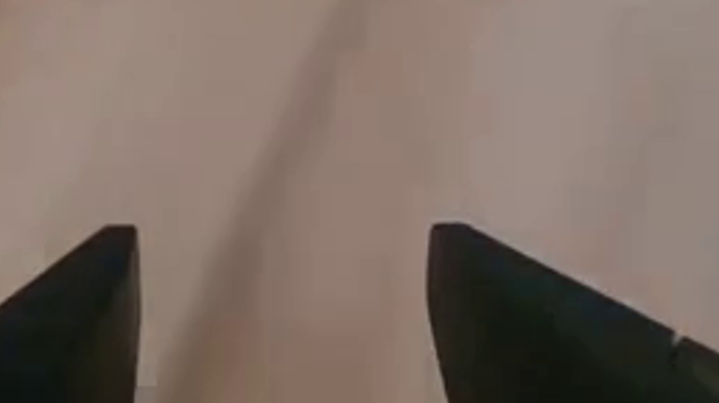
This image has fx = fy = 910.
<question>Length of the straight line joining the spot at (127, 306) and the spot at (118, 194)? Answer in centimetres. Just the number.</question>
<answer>10.5</answer>
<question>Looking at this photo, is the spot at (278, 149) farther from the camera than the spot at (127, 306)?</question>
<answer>Yes.</answer>
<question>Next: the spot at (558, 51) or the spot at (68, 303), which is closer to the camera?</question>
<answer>spot at (68, 303)</answer>
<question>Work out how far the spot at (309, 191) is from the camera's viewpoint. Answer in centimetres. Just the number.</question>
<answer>19.6</answer>
